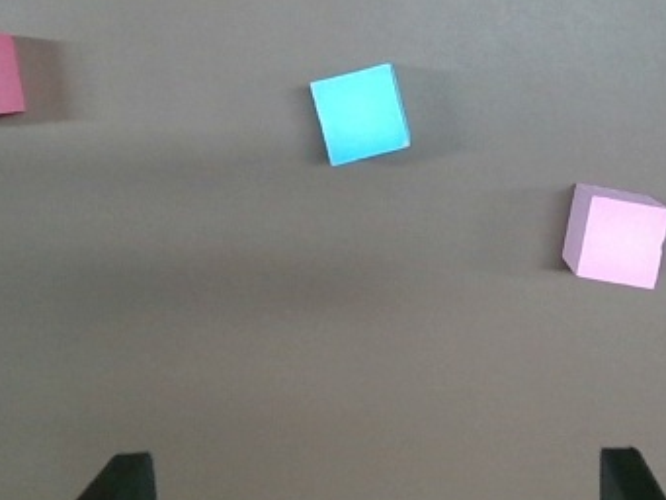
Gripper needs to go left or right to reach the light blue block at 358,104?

The side of the gripper that the light blue block at 358,104 is on is the left.

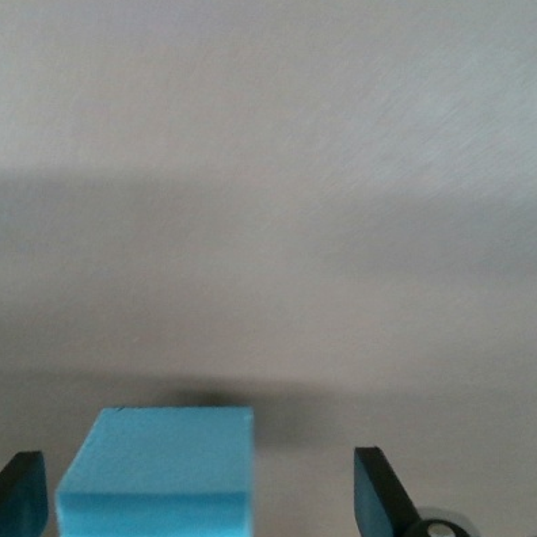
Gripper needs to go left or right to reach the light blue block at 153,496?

The side of the gripper that the light blue block at 153,496 is on is the left.

